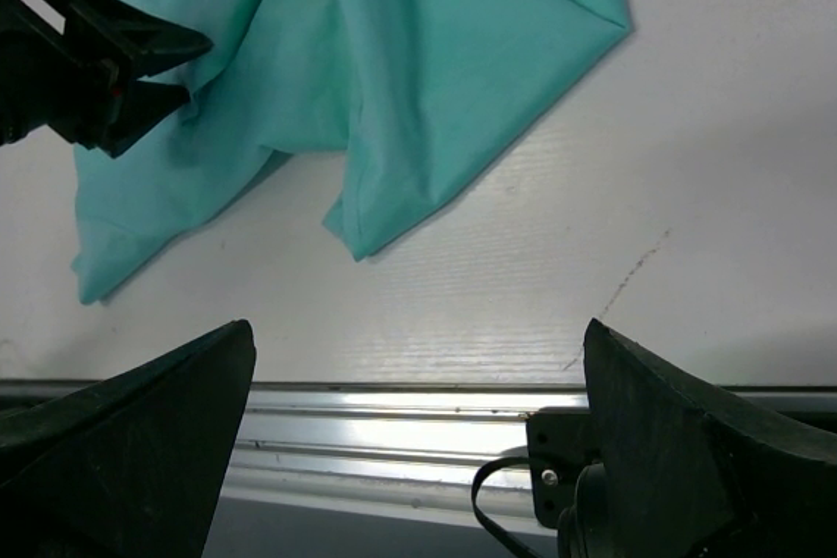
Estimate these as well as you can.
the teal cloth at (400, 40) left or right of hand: Left.
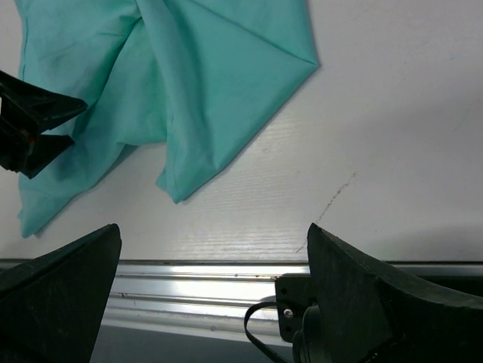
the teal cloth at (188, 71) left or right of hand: Left.
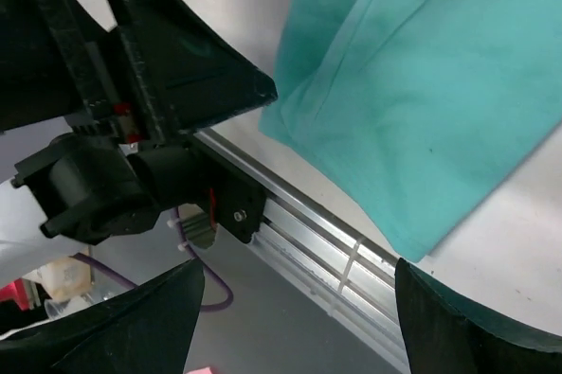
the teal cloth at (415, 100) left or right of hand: Right.
